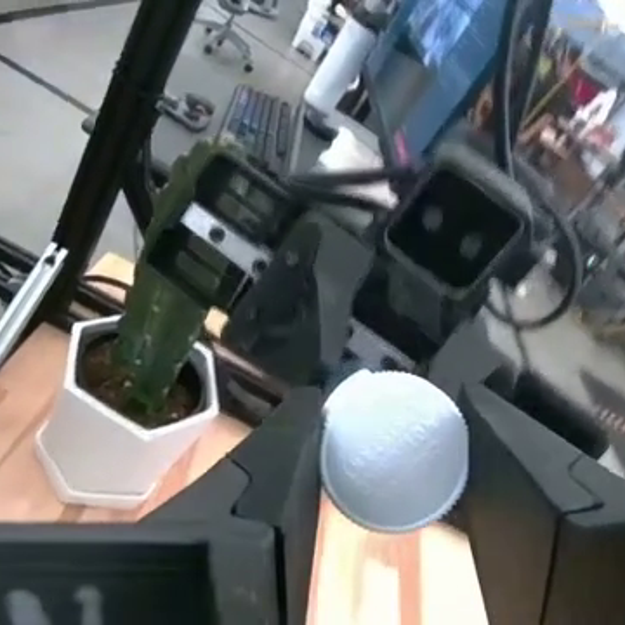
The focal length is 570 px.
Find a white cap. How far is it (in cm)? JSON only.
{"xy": [396, 431], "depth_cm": 9.5}
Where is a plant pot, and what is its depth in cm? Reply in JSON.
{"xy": [106, 457], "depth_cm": 47.0}
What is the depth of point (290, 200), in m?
0.222
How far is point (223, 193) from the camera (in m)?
0.221
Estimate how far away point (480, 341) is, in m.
0.205
